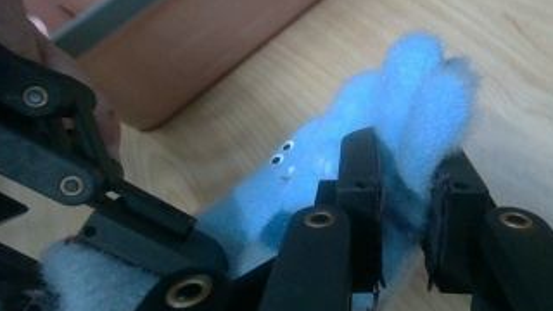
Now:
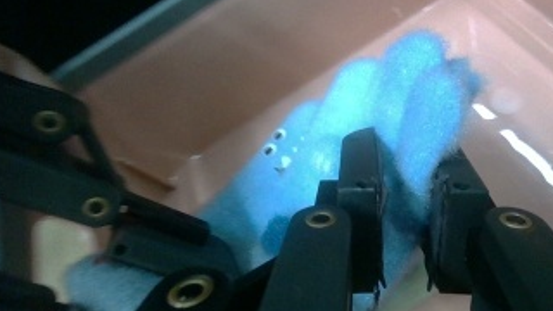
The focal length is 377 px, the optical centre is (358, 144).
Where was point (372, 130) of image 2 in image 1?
moved
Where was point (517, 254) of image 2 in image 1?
on the gripper
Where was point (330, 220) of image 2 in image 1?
on the gripper
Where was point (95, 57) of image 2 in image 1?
moved
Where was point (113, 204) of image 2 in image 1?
on the gripper
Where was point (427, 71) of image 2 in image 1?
moved
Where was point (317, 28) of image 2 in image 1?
out of view
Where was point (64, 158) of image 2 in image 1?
on the gripper
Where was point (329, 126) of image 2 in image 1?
moved
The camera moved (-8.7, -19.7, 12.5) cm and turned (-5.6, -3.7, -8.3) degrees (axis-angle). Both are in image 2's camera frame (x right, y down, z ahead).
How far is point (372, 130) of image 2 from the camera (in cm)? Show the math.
Same point in image 1: it moved, so can't triangulate
Estimated depth ≈ 10.2 cm
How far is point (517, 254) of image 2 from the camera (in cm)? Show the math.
Same point in image 1: it moves with the camera, so can't triangulate
Estimated depth ≈ 6.1 cm
